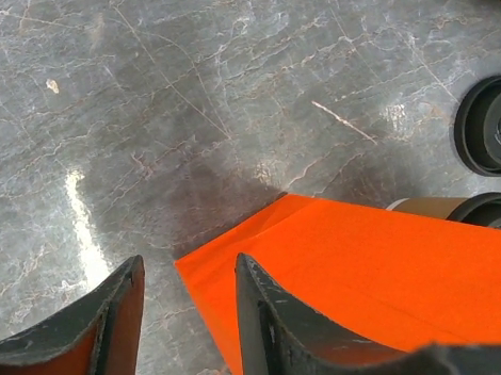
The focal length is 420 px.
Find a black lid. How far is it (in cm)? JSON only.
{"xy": [491, 120], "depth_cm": 35.0}
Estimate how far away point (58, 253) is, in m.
0.318
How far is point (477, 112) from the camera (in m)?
0.353
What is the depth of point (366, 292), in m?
0.177
